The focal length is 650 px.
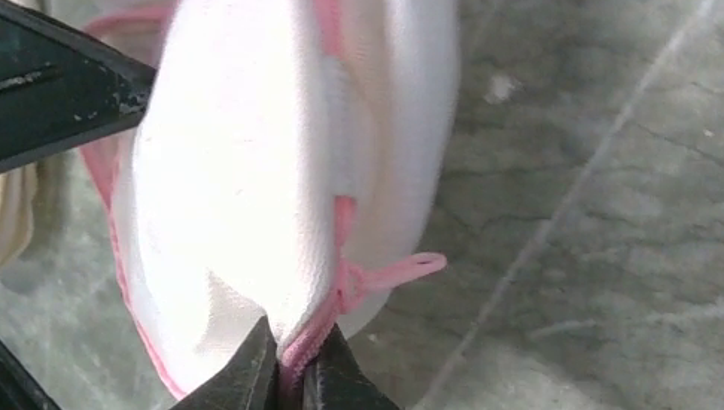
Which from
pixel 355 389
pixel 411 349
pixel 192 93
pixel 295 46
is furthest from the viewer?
pixel 411 349

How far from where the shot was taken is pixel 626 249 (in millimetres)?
137

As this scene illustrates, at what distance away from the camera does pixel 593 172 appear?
140mm

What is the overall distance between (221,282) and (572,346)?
3.17 inches

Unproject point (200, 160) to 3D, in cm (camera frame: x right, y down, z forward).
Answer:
(-3.6, -1.0, 14.3)

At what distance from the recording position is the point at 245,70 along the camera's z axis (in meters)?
0.132

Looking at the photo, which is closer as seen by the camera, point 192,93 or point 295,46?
point 295,46

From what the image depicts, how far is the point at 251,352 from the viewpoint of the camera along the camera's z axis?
0.114 m

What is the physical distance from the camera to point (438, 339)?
17.2cm

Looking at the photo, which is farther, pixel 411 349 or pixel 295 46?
pixel 411 349

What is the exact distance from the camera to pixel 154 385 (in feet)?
0.914

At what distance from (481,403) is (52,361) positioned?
0.288m

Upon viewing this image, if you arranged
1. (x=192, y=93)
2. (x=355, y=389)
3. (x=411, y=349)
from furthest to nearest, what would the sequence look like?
(x=411, y=349) → (x=192, y=93) → (x=355, y=389)

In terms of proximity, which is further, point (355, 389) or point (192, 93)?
point (192, 93)

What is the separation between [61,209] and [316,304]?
0.254 meters

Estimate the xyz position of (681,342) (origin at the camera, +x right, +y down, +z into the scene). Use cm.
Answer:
(6.4, 2.8, 13.1)

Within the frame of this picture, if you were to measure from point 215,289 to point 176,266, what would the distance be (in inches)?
0.64

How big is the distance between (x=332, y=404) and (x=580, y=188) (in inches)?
3.17

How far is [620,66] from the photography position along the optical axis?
13.6cm

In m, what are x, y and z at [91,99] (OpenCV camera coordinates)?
(-0.086, -0.033, 0.203)

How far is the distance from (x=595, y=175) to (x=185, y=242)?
0.092 meters

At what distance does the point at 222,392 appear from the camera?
0.094 m

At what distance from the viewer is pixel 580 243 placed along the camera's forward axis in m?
0.144
